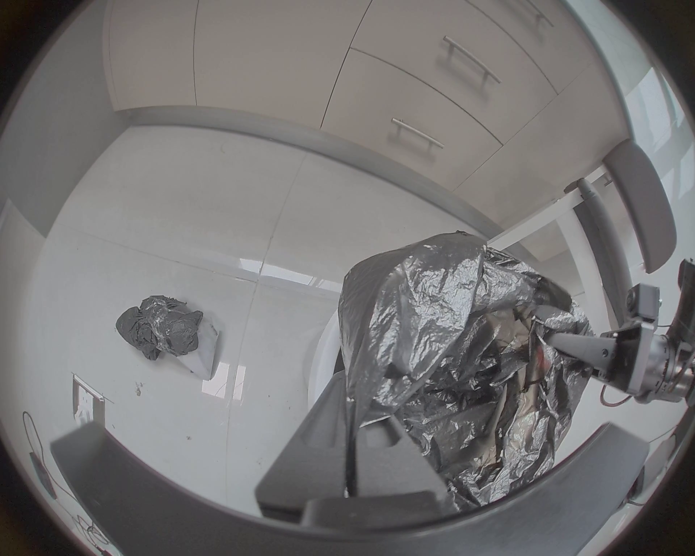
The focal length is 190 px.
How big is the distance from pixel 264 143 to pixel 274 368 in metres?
0.615

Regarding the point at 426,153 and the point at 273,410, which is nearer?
the point at 273,410

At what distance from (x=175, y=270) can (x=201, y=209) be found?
0.153m

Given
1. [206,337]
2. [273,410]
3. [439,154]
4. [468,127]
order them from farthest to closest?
1. [439,154]
2. [468,127]
3. [273,410]
4. [206,337]

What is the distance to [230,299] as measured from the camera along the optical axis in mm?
318

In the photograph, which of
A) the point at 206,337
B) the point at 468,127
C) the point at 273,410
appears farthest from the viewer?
the point at 468,127

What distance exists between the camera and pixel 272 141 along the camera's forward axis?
1.594ft

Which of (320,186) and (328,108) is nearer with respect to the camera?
(328,108)

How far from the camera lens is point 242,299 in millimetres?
326

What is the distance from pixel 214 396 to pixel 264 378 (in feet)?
0.326

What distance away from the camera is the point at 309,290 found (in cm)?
38.0

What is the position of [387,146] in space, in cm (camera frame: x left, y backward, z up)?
(-10.7, -43.9, 35.7)

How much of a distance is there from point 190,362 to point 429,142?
2.290 ft

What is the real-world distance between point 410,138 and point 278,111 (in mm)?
347

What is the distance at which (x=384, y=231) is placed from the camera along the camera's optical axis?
51.3 centimetres

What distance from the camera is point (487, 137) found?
344mm

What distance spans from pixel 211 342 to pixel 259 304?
0.111 metres

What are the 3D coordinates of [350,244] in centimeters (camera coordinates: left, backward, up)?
(-0.8, -45.6, 8.2)

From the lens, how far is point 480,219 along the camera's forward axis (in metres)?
0.648

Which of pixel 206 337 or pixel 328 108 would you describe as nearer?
pixel 206 337

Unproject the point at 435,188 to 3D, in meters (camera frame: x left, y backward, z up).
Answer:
(-0.304, -0.574, 0.312)

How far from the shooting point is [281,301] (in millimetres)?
353

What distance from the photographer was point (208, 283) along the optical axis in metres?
0.311
